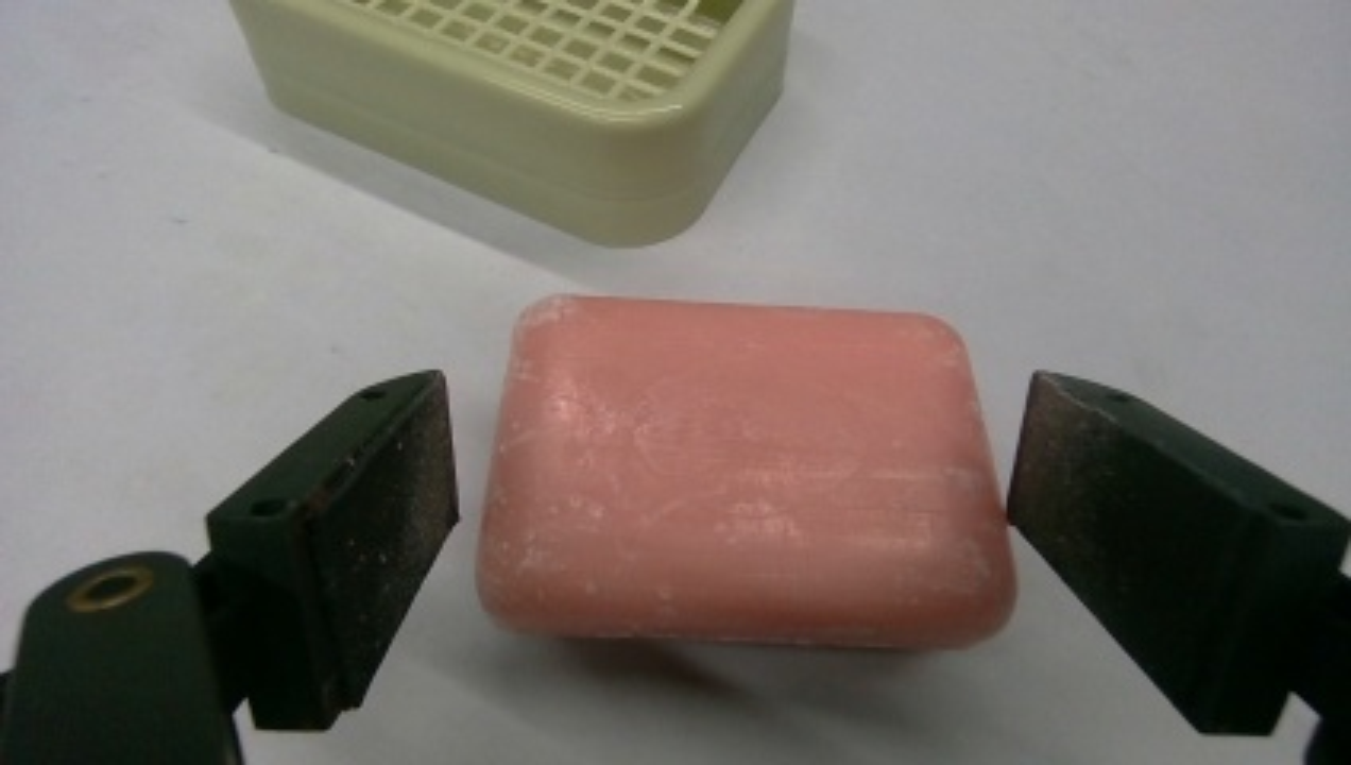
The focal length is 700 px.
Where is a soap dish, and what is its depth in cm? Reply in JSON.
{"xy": [578, 106], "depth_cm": 13.2}
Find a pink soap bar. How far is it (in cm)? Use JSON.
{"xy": [744, 489], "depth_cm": 8.3}
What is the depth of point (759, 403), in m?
0.088
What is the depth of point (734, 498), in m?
0.082
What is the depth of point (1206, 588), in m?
0.066
